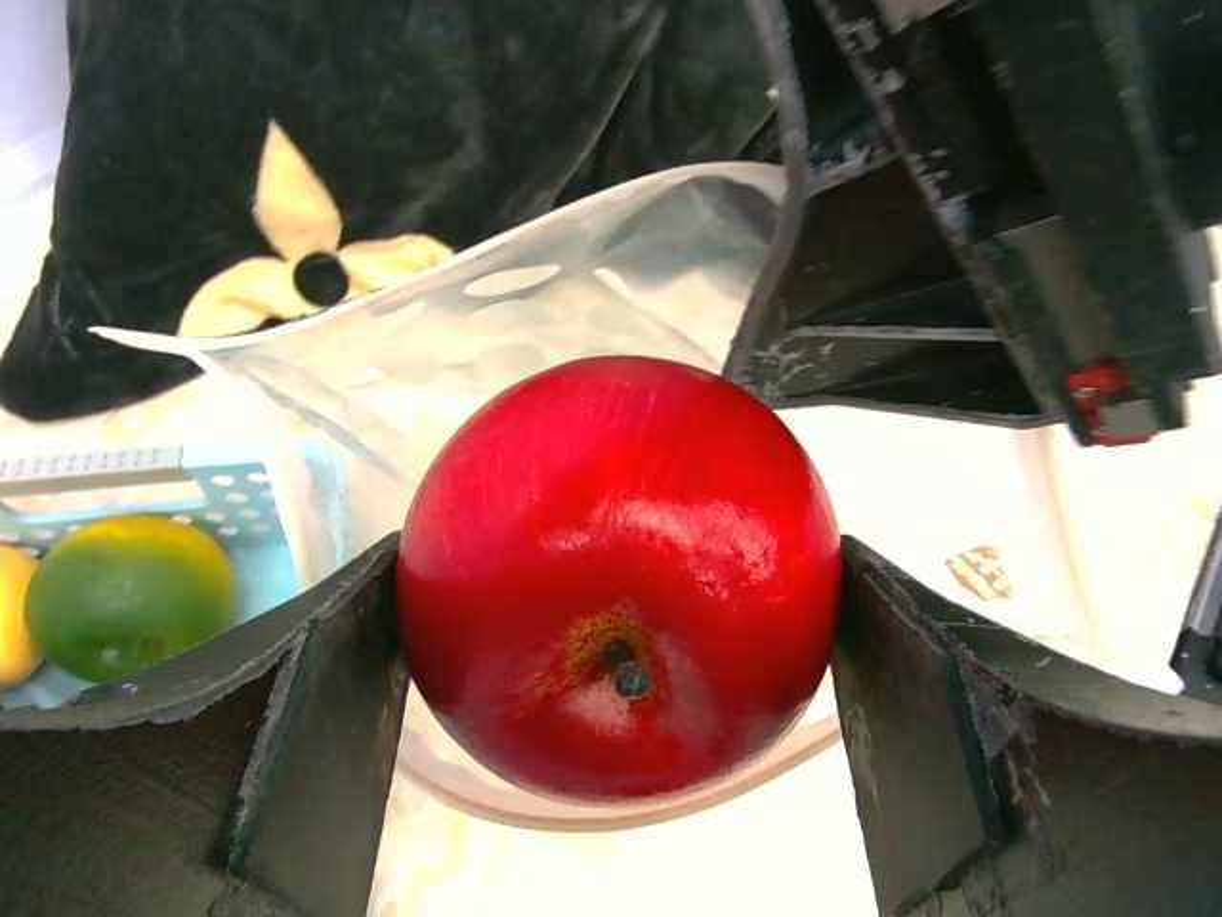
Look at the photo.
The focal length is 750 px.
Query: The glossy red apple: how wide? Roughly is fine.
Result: About 3 inches
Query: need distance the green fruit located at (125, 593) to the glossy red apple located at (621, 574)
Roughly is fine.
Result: About 11 inches
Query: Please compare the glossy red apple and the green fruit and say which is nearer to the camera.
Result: The glossy red apple
